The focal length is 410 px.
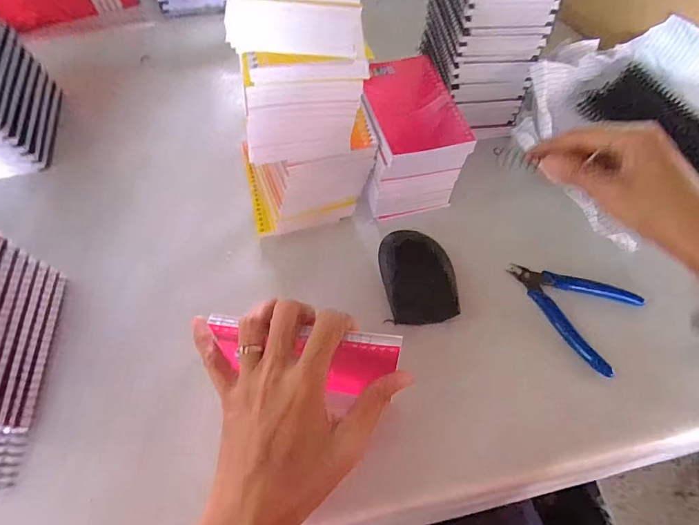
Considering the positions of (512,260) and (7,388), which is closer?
(7,388)

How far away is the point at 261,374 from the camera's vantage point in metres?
0.26

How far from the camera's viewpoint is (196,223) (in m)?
0.43

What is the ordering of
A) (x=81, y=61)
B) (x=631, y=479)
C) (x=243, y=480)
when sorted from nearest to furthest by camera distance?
(x=243, y=480), (x=81, y=61), (x=631, y=479)

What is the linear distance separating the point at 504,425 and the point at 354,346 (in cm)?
14.9

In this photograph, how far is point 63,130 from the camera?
0.49 meters

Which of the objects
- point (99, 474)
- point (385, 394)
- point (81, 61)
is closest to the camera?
point (385, 394)

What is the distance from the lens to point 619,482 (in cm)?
94.2

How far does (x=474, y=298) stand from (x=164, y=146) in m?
0.39

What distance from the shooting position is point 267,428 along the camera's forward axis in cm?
24.2

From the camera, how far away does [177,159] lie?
0.49 metres

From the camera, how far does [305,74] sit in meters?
0.29

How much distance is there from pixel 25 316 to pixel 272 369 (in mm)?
212

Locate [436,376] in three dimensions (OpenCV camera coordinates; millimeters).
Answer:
(73, 94, 336)

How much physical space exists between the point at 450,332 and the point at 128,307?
0.905ft

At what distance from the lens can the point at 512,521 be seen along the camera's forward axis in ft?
1.36

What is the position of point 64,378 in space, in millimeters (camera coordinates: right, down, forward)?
(-218, 90, 347)

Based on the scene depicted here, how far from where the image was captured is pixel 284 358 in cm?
25.8

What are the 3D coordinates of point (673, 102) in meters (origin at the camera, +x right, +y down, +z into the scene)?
(0.401, -0.198, 0.473)

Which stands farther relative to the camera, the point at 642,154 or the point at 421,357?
the point at 421,357

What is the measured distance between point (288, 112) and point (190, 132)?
0.814 ft

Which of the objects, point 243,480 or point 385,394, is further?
point 385,394

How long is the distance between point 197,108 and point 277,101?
26.7 centimetres
